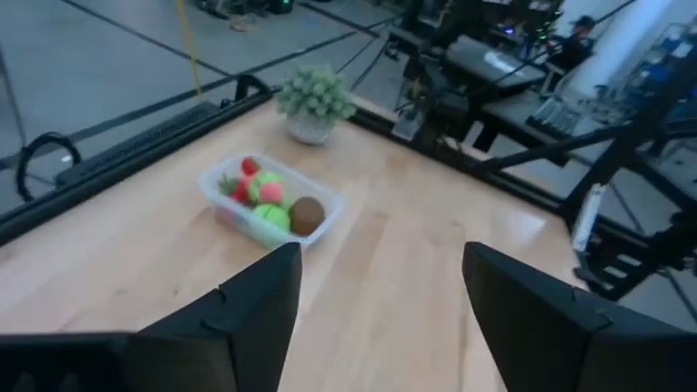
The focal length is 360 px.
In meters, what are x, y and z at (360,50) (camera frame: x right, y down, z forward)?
(0.142, -1.662, 4.080)

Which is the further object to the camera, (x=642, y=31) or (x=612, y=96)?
(x=612, y=96)

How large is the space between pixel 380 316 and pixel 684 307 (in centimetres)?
277.9

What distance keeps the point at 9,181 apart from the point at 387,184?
1.61m

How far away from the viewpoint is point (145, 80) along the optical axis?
93.17 inches

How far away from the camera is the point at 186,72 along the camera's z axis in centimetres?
262.2

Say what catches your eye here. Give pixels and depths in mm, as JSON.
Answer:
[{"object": "tupperware", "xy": [245, 226], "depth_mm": 453}]

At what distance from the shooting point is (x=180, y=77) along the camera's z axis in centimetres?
253.8

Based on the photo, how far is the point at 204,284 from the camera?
0.40 metres

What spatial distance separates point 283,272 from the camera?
8.5cm

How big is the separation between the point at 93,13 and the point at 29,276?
343.3 centimetres

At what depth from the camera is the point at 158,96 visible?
7.405 ft

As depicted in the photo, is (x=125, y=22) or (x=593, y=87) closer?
(x=125, y=22)

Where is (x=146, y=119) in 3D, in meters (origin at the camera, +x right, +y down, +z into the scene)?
(-1.154, -0.435, 2.049)

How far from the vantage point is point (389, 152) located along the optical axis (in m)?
0.78

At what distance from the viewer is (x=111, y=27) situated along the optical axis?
9.158 feet

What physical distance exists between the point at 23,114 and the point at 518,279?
237.9 centimetres

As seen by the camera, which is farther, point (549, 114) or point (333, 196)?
point (549, 114)
